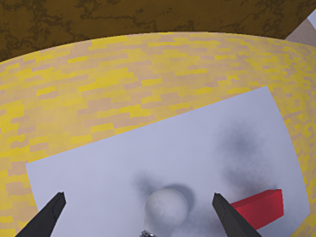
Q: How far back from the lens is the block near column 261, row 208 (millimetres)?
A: 193 mm.
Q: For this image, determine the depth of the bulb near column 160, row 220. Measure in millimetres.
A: 156 mm.
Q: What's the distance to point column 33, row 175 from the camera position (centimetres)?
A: 17.6 cm.
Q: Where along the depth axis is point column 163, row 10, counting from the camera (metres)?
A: 0.522 m.
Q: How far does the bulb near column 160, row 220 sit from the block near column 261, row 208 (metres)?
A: 0.138 m.
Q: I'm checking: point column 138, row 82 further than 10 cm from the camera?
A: Yes.
